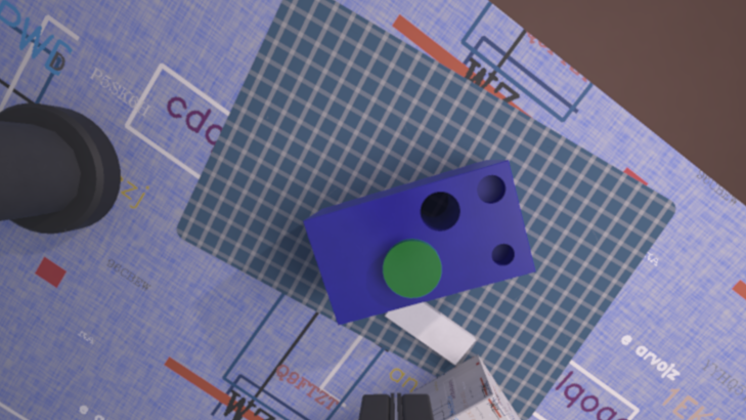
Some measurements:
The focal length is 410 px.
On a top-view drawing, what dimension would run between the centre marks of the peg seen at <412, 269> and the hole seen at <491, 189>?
approx. 6.4 cm
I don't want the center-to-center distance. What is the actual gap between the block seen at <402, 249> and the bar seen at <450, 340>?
approx. 0.7 cm
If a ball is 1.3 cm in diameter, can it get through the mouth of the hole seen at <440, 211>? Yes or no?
yes
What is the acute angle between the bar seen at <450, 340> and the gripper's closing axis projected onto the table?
approx. 37 deg
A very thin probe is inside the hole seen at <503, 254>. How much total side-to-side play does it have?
approx. 1.3 cm
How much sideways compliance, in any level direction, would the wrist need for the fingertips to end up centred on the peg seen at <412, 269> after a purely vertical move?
approx. 1.9 cm
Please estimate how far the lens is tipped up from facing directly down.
approx. 8 deg
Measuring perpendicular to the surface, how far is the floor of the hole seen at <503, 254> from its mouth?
approx. 1.2 cm
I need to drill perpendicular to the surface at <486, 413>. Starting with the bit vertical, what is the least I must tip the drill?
approx. 0 deg
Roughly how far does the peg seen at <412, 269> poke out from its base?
approx. 0.7 cm
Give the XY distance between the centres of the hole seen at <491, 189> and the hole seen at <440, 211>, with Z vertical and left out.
approx. 3.1 cm
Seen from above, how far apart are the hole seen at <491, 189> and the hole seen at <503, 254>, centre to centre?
approx. 3.9 cm
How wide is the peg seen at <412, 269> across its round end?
approx. 3.4 cm
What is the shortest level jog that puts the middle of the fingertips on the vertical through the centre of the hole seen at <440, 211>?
approx. 5.5 cm
